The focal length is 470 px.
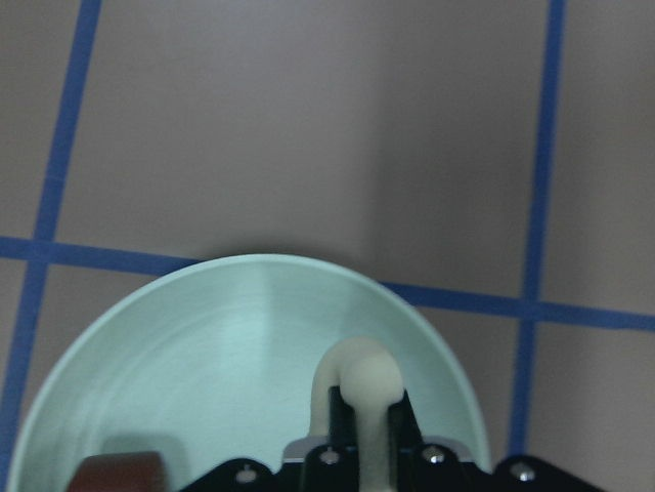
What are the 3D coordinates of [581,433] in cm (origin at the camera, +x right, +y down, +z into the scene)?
(13.9, 10.4, 26.2)

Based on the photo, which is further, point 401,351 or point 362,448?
point 401,351

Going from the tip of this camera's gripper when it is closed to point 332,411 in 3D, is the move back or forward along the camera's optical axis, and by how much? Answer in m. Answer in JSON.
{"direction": "back", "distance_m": 0.019}

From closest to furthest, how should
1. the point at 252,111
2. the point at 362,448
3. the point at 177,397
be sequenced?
1. the point at 362,448
2. the point at 177,397
3. the point at 252,111

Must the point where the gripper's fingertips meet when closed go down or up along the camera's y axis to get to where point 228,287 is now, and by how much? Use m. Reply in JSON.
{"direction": "up", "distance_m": 0.038}

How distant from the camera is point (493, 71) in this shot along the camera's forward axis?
27.6cm

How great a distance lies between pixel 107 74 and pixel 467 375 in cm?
25.0

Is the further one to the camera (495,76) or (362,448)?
(495,76)

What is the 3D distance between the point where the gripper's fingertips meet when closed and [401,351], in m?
0.08

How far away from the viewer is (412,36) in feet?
0.89

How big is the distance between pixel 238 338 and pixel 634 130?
0.26 m

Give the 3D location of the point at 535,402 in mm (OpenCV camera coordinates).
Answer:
(112, 86, 260)

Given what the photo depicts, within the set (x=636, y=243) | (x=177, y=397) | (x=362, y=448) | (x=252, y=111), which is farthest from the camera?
(x=636, y=243)

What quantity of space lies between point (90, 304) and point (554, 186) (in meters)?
0.26

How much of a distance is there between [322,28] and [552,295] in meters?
0.20

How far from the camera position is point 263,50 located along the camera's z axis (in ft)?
0.85

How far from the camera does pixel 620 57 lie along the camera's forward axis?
289 mm

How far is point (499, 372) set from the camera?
25.9 centimetres

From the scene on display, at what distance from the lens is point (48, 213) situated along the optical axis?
0.24m

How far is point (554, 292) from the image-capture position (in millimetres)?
268

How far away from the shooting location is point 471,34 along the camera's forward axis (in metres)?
0.28

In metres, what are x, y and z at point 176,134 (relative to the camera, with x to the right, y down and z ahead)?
(-0.082, -0.058, 0.250)

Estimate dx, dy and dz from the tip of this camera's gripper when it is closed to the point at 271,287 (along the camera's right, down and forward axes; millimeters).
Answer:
(-41, -38, 70)

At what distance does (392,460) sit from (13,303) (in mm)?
201

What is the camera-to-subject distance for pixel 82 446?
0.729 feet

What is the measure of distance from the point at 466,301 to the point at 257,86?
164 mm

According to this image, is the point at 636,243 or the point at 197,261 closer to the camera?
the point at 197,261
